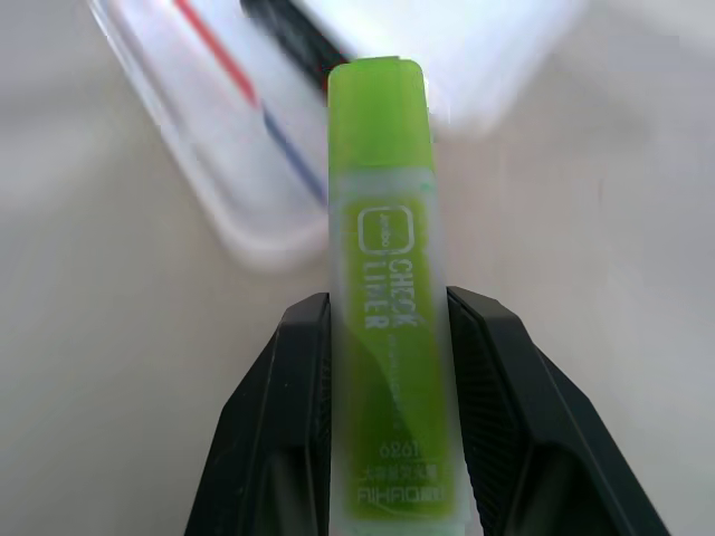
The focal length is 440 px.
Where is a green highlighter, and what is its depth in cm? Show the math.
Position in the image: (385, 267)
Opposite edges: (334, 297), (445, 296)
Size in pixels = √((445 - 334)² + (297 - 296)²) = 111 px
True size ≈ 2.1 cm
Depth = focal length · true size / size in pixels = 440 · 2.1 / 111 = 8.3 cm
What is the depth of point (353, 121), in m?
0.098
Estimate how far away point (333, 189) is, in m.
0.094
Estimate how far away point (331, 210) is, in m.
0.093
